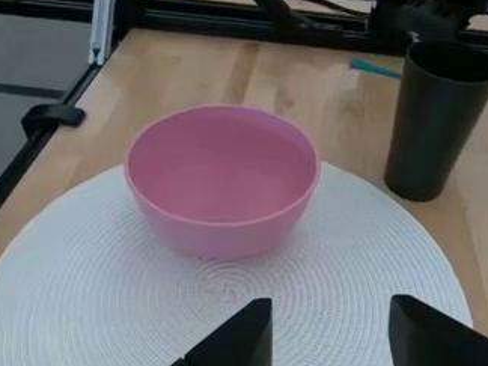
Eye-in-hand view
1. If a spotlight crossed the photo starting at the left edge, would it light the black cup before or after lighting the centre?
after
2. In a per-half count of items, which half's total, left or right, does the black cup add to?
right
